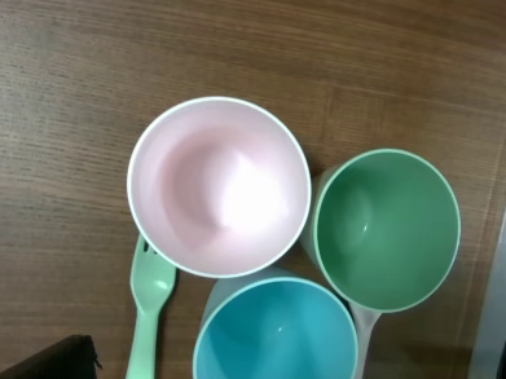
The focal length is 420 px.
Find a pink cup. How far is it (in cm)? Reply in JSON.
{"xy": [219, 175], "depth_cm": 25.4}
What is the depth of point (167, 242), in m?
0.19
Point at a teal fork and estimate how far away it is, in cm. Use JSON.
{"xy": [153, 270], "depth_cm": 24.6}
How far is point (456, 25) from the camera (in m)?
0.29
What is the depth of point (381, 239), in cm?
26.5
